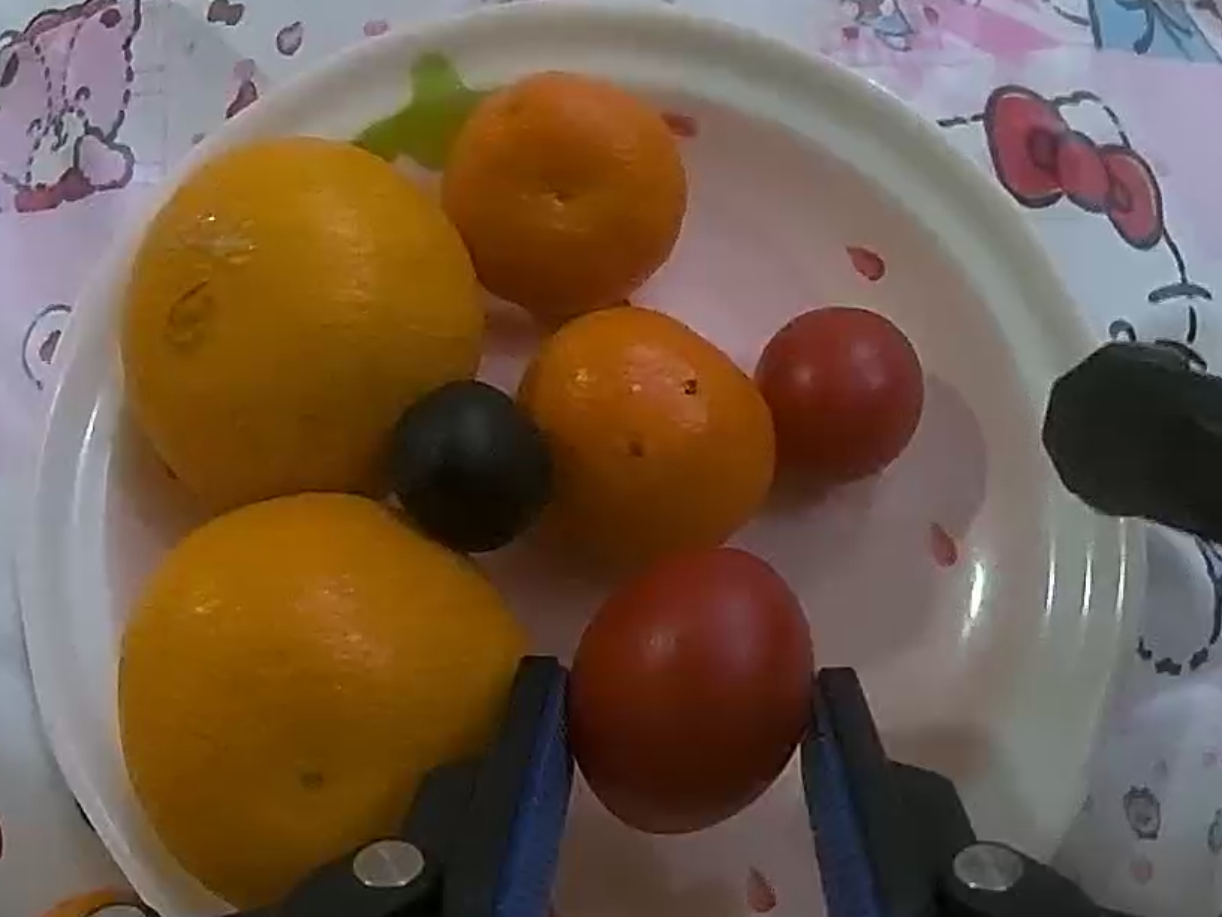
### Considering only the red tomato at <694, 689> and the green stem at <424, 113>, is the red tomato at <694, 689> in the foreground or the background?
The foreground.

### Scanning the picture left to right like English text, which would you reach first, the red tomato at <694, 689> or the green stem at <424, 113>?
The green stem.

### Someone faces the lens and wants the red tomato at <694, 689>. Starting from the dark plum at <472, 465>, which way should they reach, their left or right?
Left.

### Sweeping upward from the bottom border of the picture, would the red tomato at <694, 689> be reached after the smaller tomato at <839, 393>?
No.

